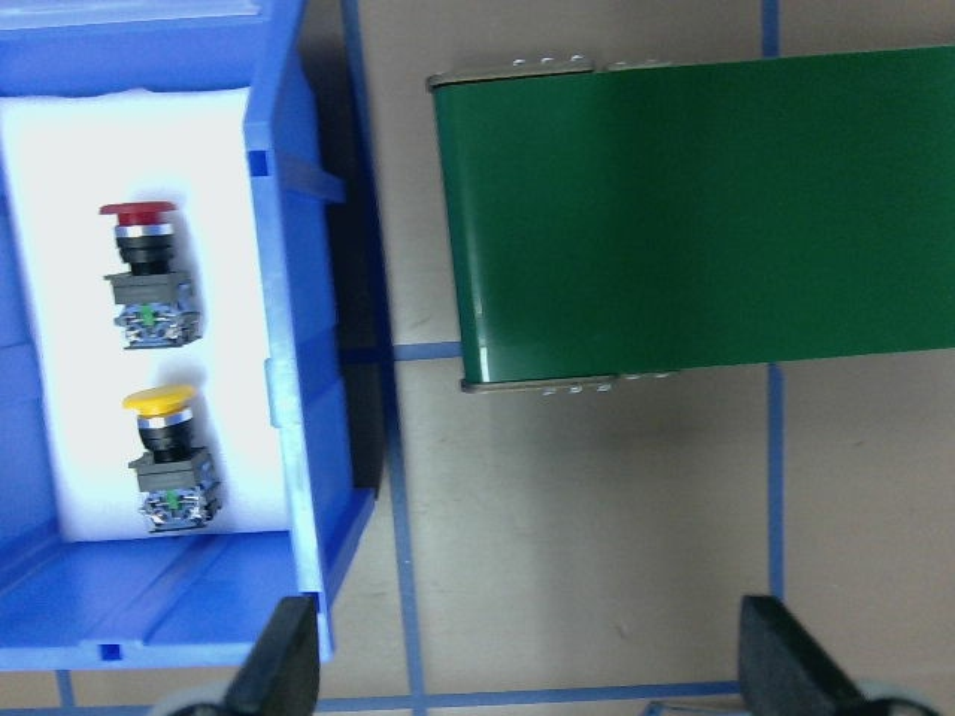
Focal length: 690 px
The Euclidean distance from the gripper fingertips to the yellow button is 29 centimeters.
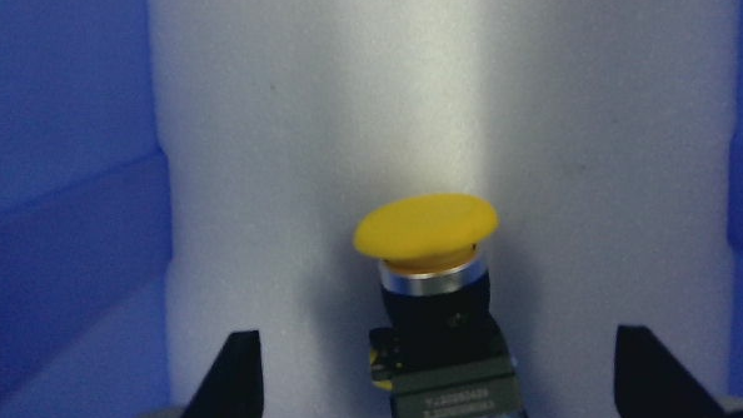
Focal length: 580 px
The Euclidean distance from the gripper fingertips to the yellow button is 3 centimeters.
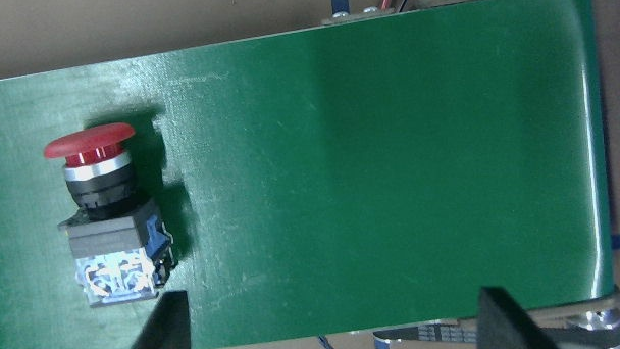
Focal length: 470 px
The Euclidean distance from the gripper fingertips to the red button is 13 centimeters.
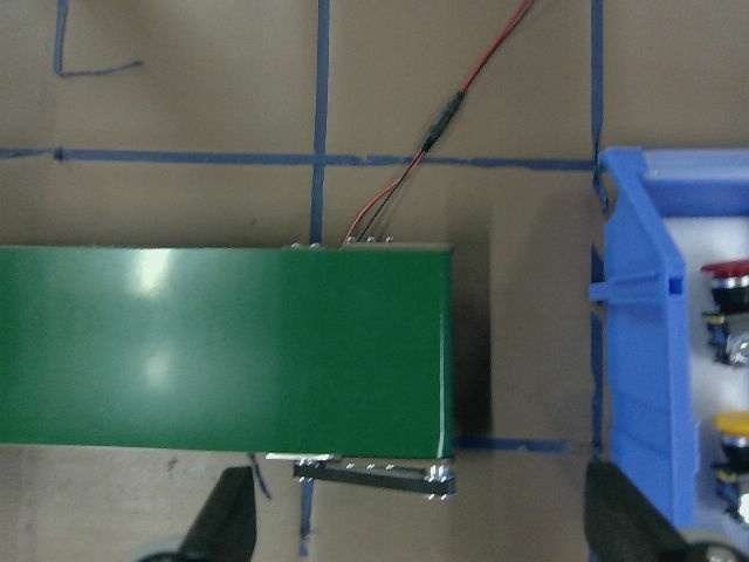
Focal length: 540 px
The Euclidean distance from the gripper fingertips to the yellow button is 35 centimeters.
